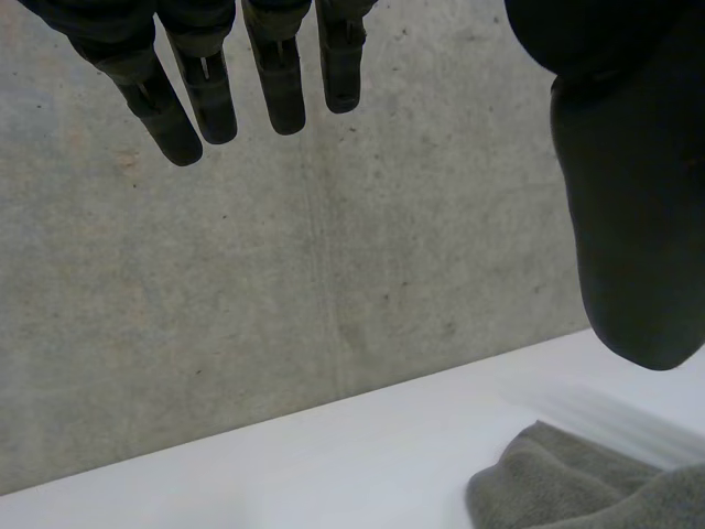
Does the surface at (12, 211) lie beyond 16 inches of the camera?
Yes
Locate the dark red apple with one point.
Not in this picture
